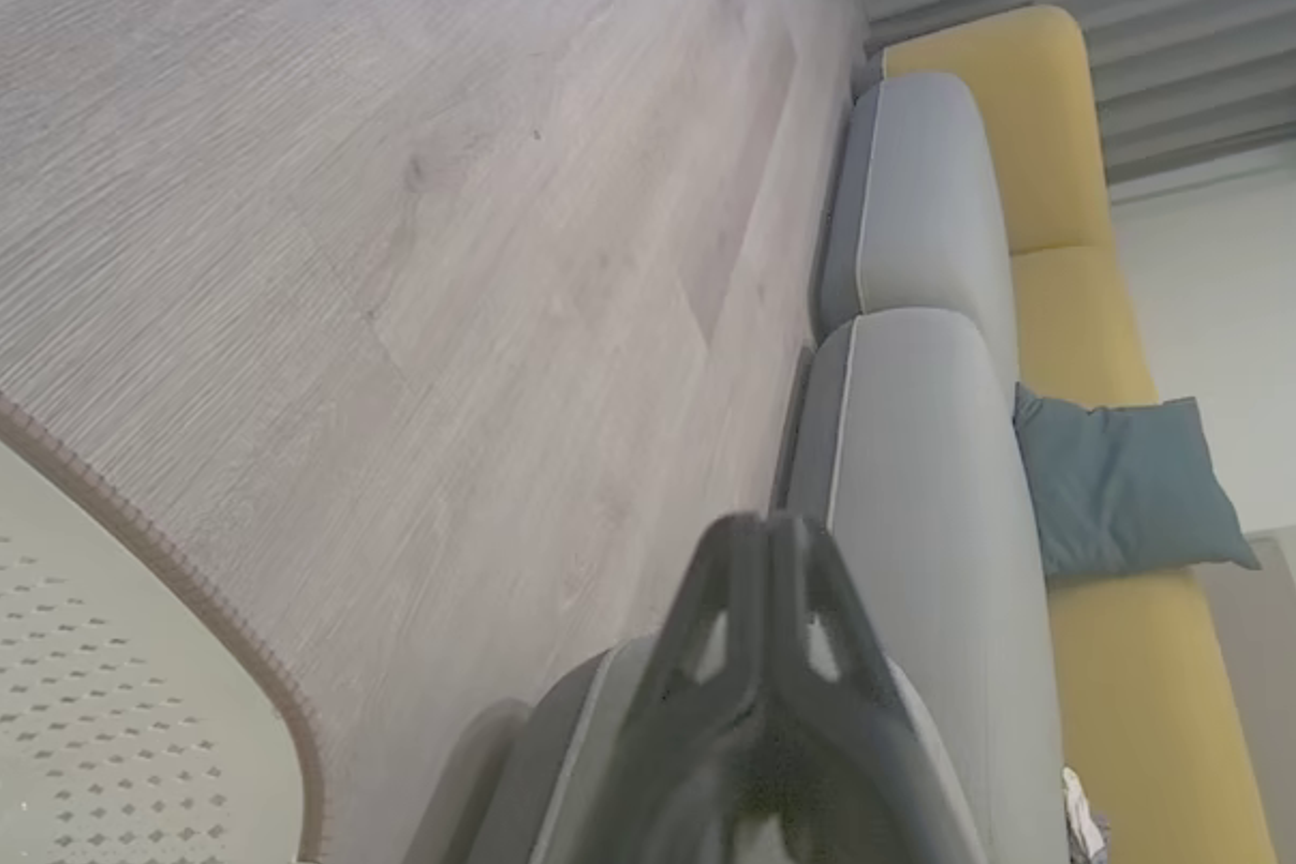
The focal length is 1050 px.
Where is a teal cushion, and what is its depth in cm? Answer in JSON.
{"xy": [1131, 507], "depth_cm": 202.3}
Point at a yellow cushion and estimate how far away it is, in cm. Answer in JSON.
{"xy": [1018, 50], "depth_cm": 285.8}
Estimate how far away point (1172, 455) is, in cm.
212.6
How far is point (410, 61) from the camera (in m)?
0.897
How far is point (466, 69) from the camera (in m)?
0.978
